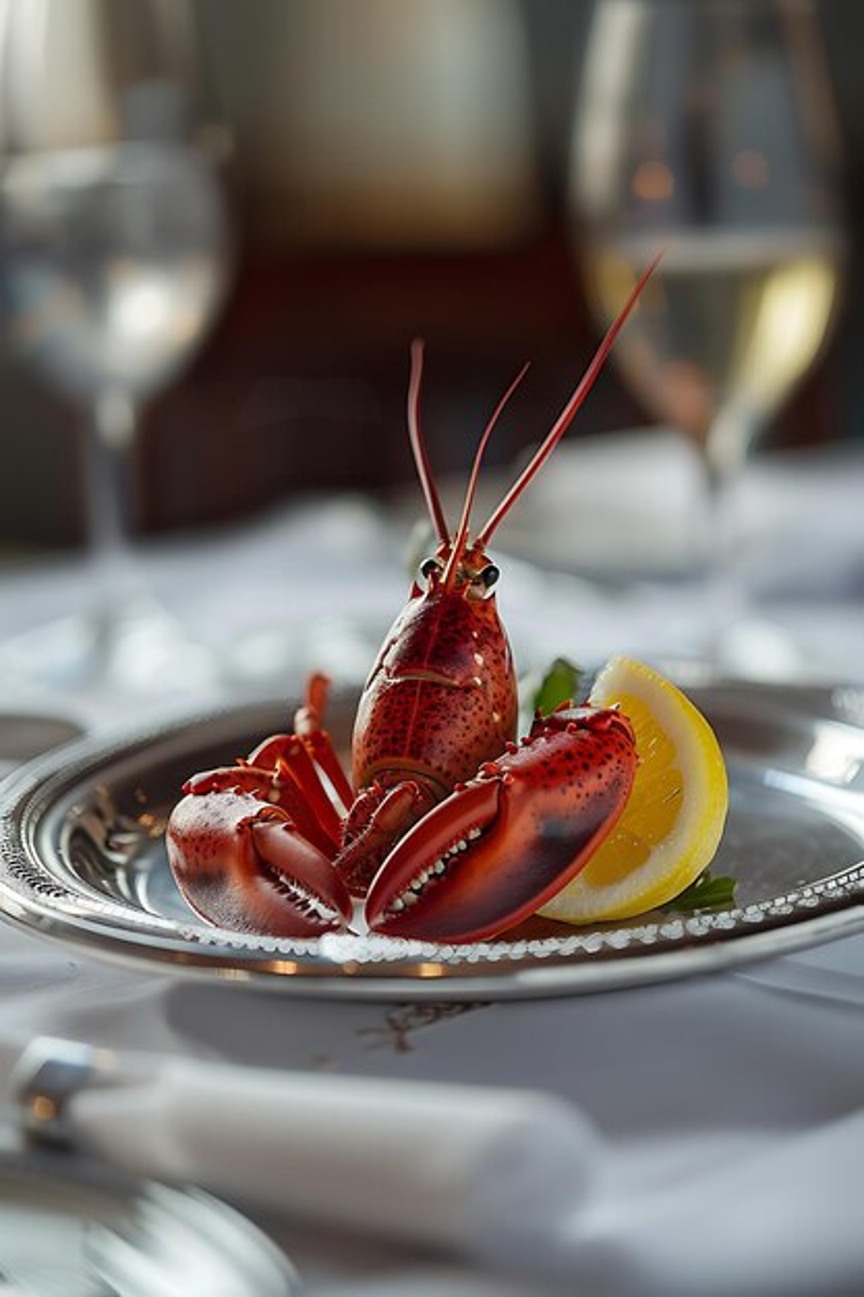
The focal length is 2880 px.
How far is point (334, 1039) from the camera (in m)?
0.73
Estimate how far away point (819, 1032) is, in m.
0.73
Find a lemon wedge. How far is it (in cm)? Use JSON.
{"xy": [653, 802], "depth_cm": 83.6}
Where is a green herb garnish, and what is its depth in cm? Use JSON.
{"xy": [703, 894], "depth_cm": 80.8}
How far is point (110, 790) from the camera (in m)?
0.90
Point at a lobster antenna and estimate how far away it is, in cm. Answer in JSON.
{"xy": [566, 411], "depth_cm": 89.6}
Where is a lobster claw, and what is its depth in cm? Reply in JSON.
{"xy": [508, 833], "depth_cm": 77.4}
